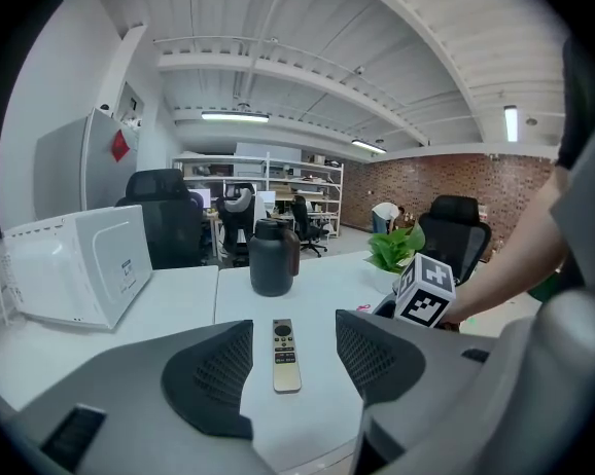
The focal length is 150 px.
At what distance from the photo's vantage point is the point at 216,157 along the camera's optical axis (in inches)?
100.82

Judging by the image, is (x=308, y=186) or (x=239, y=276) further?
(x=308, y=186)

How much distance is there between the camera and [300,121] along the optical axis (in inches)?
120.62

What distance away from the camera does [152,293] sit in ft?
1.132

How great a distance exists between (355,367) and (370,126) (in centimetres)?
433.6

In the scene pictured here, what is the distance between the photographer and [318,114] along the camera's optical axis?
9.010 ft

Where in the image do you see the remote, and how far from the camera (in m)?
(284,357), 0.230 m

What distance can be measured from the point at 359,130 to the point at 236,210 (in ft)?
12.129

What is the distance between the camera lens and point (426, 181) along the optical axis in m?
3.356

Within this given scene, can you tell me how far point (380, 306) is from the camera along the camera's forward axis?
0.972 ft

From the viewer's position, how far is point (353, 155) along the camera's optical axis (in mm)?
4287

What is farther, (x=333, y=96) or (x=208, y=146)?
(x=208, y=146)

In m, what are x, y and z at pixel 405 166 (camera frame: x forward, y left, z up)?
(3.796, -3.130, 2.081)

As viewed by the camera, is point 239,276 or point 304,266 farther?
point 304,266

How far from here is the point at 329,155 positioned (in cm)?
462.3

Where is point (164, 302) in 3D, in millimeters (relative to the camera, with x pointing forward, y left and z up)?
(323, 359, -177)

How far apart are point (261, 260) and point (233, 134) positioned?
3.672 m

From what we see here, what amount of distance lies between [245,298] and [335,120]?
3.915 metres
